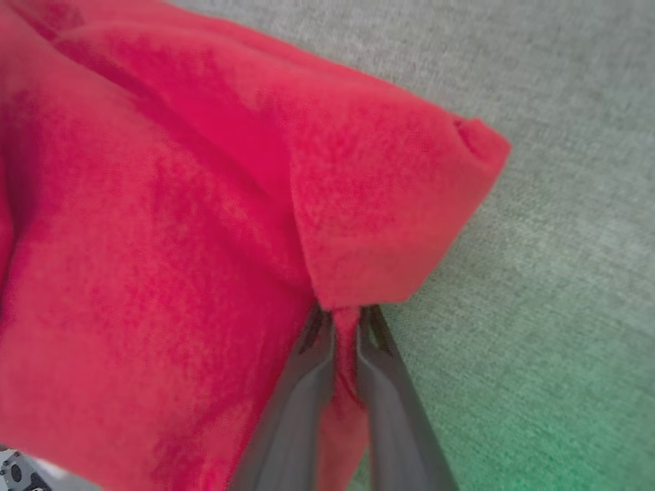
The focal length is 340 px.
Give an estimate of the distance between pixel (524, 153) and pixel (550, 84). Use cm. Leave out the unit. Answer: 1.8
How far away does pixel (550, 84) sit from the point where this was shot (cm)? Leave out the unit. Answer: 7.8
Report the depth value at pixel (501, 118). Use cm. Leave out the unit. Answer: 8.1
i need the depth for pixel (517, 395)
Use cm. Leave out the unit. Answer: 7.9
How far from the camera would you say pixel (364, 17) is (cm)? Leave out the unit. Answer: 9.3
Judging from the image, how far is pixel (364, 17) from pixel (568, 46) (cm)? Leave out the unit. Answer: 5.3
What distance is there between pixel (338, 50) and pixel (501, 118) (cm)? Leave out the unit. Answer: 4.9
